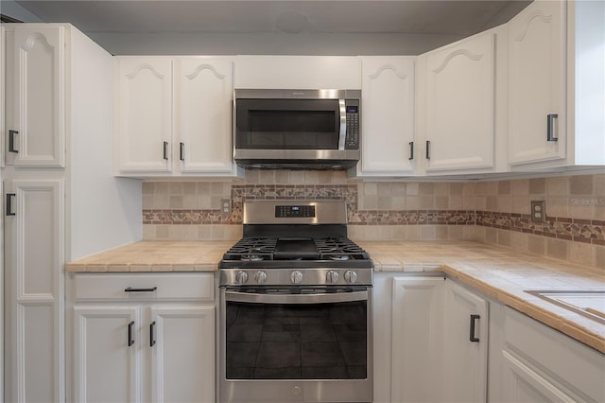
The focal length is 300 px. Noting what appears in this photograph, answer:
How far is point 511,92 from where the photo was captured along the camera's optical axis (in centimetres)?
141

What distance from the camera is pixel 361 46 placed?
2.14 meters

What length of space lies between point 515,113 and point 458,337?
106 cm

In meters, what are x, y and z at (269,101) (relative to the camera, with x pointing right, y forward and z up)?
(-0.18, 1.70, 0.56)

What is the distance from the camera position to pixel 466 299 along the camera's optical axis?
1.29 m

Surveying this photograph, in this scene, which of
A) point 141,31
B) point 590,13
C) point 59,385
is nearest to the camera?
point 590,13

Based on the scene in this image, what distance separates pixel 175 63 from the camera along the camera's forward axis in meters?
1.76

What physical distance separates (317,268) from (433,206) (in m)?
1.17

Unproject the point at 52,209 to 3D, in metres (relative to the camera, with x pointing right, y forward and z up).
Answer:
(-1.19, 1.42, -0.04)

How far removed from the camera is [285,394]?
146cm

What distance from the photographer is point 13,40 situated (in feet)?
4.61

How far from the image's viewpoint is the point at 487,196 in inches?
80.5

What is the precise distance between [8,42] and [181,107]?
30.9 inches

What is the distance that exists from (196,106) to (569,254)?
6.91 ft

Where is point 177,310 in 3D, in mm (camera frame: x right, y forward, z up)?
(-606, 1450, -528)

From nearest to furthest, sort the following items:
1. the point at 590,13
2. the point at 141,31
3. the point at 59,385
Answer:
the point at 590,13 → the point at 59,385 → the point at 141,31

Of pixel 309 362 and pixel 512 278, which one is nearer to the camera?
pixel 512 278

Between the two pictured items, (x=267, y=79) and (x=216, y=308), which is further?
(x=267, y=79)

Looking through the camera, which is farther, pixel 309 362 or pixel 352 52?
pixel 352 52

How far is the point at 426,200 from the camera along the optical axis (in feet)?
7.09

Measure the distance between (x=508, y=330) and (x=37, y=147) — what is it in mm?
2137

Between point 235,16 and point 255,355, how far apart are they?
2.02m

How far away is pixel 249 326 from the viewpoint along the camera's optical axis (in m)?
1.44
